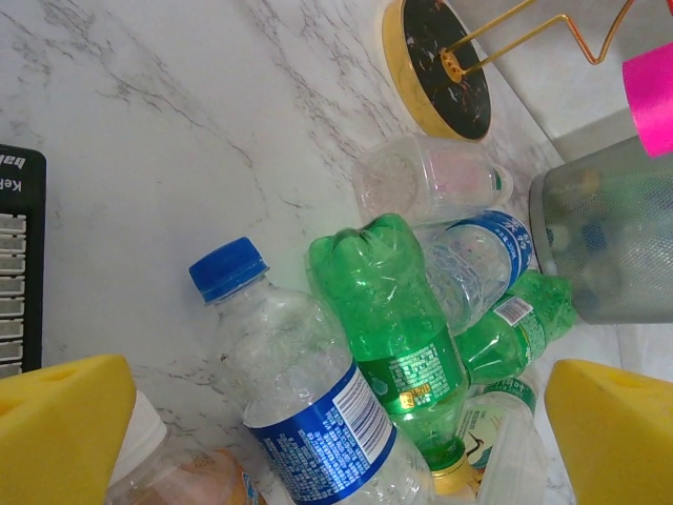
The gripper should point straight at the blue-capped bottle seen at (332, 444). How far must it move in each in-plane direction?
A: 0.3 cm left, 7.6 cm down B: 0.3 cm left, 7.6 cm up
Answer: A: 0.3 cm left, 7.6 cm down
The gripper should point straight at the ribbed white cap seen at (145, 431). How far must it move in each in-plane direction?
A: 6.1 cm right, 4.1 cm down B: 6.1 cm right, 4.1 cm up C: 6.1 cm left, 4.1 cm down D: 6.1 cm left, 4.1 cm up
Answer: C: 6.1 cm left, 4.1 cm down
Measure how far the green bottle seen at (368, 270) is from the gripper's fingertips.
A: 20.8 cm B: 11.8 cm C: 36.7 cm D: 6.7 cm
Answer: B: 11.8 cm
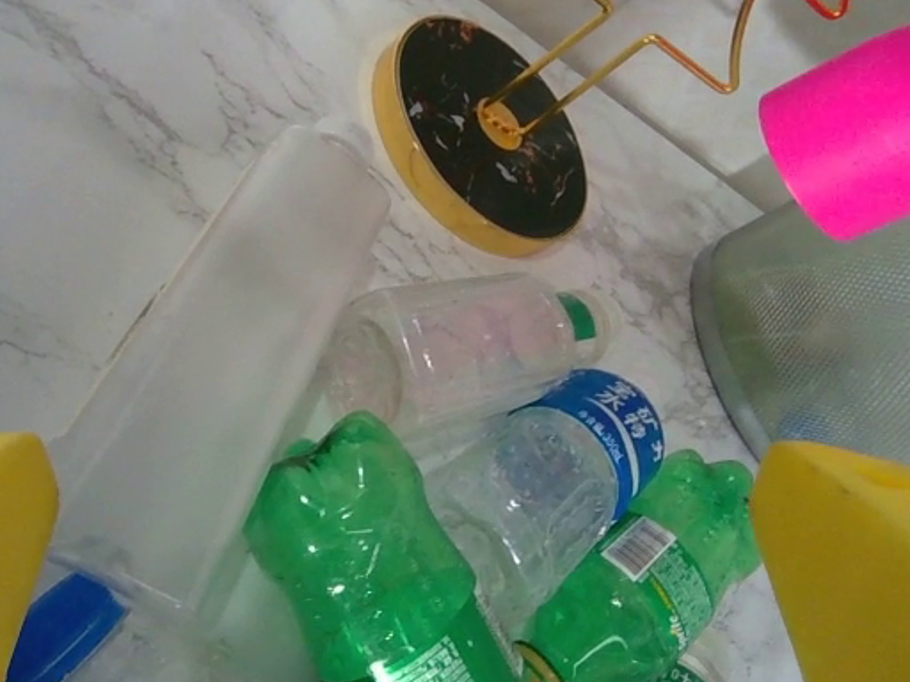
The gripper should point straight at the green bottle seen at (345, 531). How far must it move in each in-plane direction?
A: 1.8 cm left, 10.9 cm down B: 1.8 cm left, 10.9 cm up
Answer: A: 1.8 cm left, 10.9 cm down
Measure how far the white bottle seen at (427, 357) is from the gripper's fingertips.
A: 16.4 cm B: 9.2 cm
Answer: A: 16.4 cm
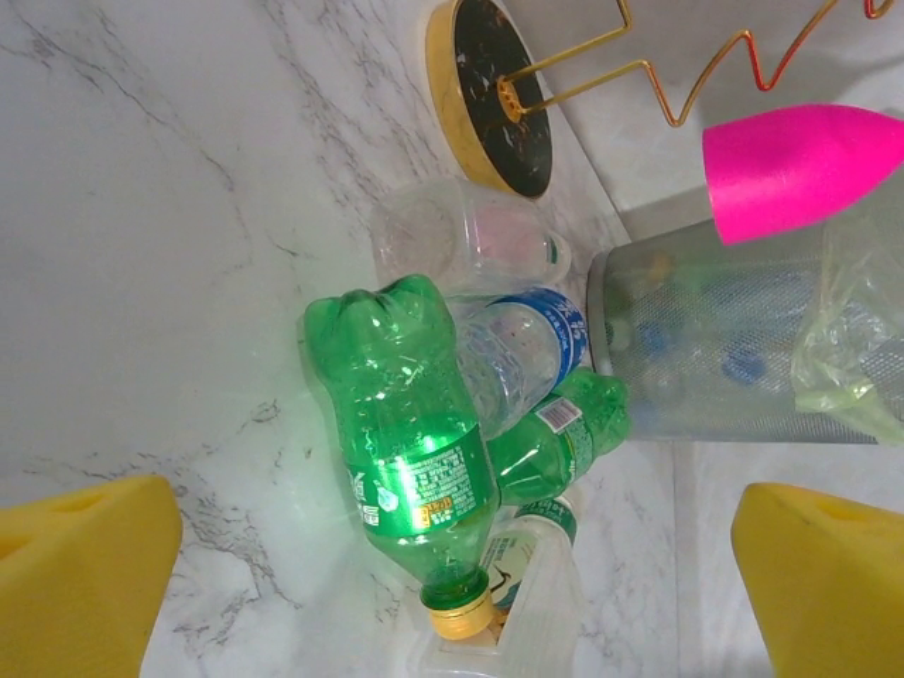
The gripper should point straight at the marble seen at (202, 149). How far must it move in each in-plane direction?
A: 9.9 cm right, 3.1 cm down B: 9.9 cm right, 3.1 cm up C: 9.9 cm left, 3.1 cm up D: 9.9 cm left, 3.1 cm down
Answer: C: 9.9 cm left, 3.1 cm up
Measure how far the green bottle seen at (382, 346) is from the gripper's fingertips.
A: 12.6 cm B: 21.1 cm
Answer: A: 12.6 cm
